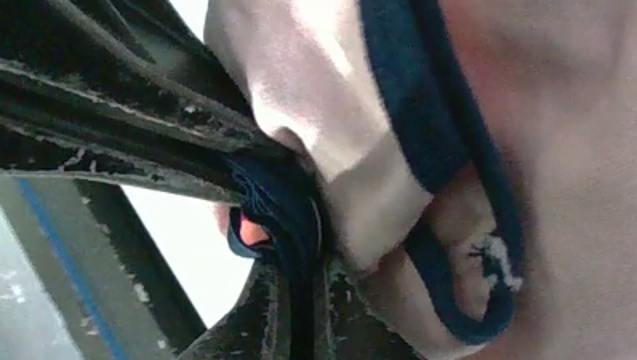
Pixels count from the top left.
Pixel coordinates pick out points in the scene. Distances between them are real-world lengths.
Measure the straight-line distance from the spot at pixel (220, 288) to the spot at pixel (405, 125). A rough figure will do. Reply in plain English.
Around 5 inches, point to point.
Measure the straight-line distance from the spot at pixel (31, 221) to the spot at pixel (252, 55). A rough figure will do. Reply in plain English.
Around 10 inches, point to point.
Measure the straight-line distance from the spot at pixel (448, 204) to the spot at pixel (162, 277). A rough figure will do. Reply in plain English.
Around 7 inches, point to point.
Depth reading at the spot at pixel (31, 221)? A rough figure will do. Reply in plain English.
Around 13 inches.
